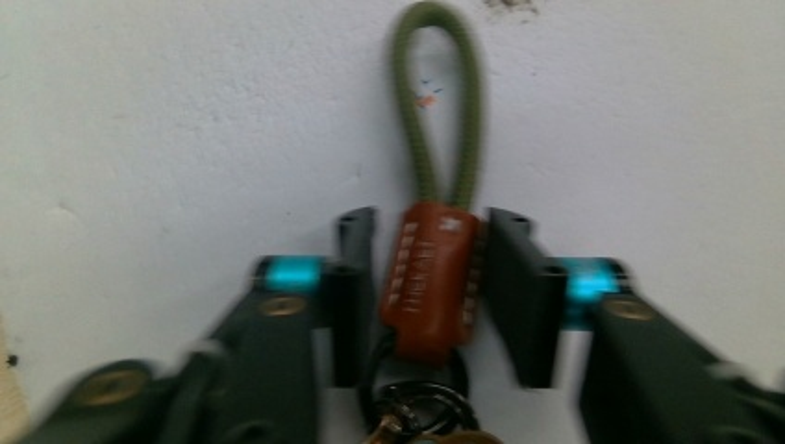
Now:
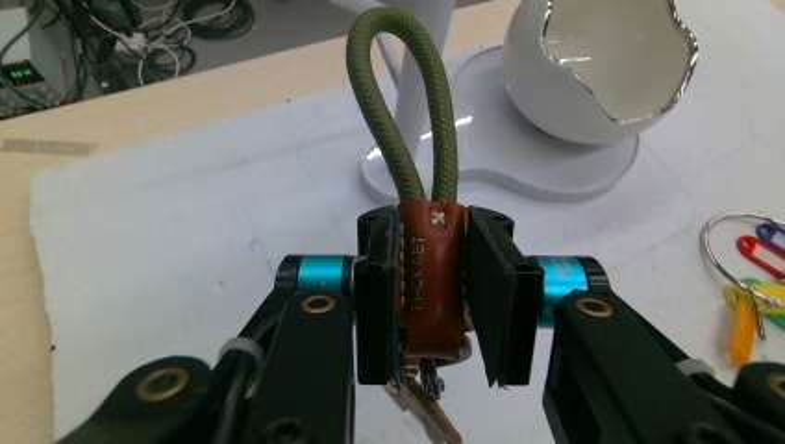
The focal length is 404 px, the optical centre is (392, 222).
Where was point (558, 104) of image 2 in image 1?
out of view
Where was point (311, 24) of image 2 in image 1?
out of view
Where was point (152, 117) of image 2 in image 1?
out of view
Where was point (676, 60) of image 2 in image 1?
out of view
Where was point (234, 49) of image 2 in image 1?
out of view
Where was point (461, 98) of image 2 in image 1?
out of view
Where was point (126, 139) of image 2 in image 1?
out of view
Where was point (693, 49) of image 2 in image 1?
out of view
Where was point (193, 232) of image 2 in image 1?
out of view
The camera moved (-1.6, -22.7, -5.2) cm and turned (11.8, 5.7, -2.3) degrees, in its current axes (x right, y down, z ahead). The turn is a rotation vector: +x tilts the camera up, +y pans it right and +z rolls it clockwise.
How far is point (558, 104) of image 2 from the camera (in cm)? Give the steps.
Same point in image 1: out of view, so can't triangulate
Depth by eye: about 28.0 cm
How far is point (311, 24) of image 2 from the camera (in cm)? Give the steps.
Same point in image 1: out of view, so can't triangulate
Depth by eye: about 135.8 cm
